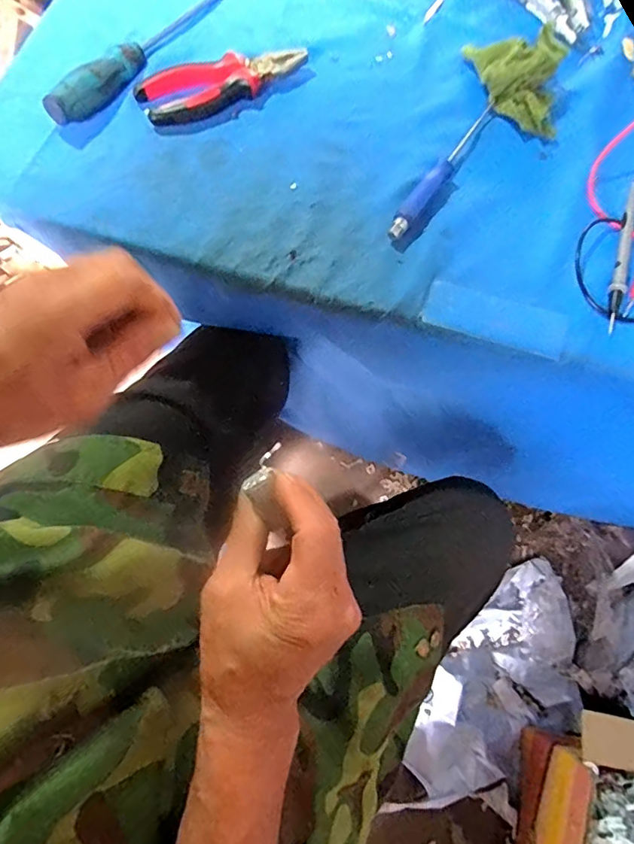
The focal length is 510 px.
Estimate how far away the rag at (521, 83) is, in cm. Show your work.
Edges: (546, 24), (545, 141)
Physical size parallel to the image plane ≈ 10.9 cm
Apparent size = sqrt((546 - 545)^2 + (141 - 24)^2) = 117 px
Depth = focal length * physical size / apparent size = 510 * 10.9 / 117 = 47.5 cm
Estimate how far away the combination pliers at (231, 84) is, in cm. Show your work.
Edges: (138, 103), (308, 58)
Physical size parallel to the image plane ≈ 16.4 cm
Apparent size = sqrt((308 - 138)^2 + (103 - 58)^2) = 176 px
Depth = focal length * physical size / apparent size = 510 * 16.4 / 176 = 47.5 cm
